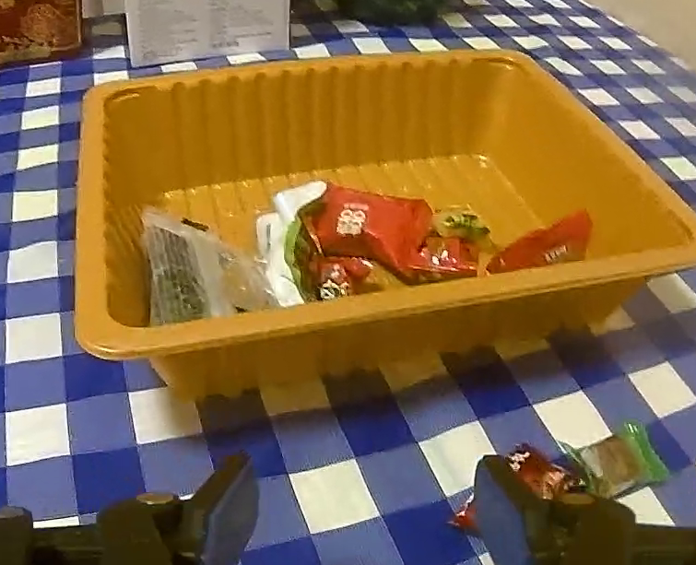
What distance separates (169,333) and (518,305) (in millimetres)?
145

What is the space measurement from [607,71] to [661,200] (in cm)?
33.4

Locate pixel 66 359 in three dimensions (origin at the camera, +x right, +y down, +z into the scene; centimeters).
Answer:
(-12.6, 3.4, 28.9)

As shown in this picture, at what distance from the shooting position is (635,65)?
613mm

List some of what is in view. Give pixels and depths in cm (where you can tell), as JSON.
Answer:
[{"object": "red wrapper", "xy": [536, 470]}, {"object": "snack packets", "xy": [379, 235], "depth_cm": 33.6}, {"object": "tray", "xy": [572, 134], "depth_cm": 36.8}]

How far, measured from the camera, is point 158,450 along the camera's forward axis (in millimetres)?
260

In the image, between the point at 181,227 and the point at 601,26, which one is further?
the point at 601,26

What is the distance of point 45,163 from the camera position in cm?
40.6

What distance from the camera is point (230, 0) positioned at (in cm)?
51.2

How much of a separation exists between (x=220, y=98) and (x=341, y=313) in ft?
0.647

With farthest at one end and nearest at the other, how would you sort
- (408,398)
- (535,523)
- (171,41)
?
(171,41) → (408,398) → (535,523)

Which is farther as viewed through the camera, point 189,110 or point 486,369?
point 189,110

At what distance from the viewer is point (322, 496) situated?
252 mm

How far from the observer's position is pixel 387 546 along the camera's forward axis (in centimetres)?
23.8

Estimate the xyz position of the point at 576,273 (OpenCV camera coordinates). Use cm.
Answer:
(8.9, -0.4, 26.0)

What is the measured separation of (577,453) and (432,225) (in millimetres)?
143

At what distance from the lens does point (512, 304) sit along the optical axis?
0.928 ft

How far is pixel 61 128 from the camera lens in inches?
17.32
